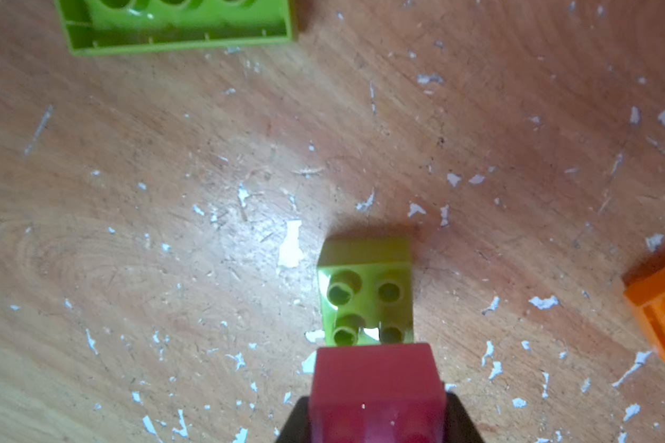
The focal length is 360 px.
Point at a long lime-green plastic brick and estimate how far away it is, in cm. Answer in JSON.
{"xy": [365, 286], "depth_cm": 11.9}
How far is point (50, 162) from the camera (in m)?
0.128
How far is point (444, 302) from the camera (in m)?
0.145
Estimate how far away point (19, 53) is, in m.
0.116
